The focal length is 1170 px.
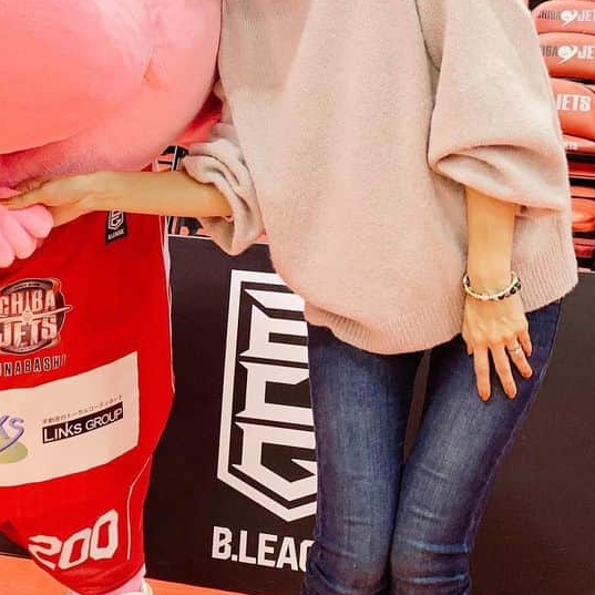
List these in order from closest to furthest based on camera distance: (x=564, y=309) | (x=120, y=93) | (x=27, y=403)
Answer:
(x=120, y=93) → (x=27, y=403) → (x=564, y=309)

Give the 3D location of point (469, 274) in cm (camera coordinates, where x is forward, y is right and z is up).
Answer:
(150, 22, 3)

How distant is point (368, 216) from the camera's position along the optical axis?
1.48 m

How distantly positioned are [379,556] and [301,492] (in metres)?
0.85

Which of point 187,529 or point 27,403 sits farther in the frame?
point 187,529

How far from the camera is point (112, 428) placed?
186 centimetres

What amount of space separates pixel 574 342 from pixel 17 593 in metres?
1.25

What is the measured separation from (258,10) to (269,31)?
0.04 metres

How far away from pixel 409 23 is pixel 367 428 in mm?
527

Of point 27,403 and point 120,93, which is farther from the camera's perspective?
point 27,403

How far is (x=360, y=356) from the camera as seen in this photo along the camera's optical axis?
1.58 meters

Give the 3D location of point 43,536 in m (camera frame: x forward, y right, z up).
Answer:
(1.91, -0.42, -0.40)

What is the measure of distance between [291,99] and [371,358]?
0.36 metres

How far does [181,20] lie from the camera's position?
1.55m

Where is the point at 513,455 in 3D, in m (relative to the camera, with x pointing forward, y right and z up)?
(2.37, 0.42, -0.31)

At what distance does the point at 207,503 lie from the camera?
2.46 metres

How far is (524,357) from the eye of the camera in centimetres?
153

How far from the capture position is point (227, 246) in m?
1.62

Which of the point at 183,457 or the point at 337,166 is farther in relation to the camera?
the point at 183,457

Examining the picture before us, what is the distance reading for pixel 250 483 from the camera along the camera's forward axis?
243 centimetres

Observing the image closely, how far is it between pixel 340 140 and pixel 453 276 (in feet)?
0.74

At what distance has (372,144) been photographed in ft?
4.79

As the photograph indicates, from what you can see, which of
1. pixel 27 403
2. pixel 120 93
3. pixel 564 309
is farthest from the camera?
pixel 564 309
